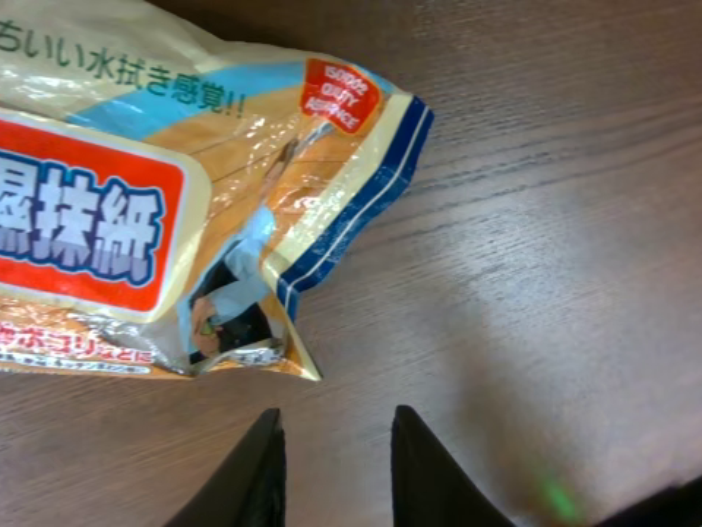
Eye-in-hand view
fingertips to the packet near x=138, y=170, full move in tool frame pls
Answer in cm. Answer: Looks like 5.1 cm left, 4.0 cm up and 4.8 cm forward.
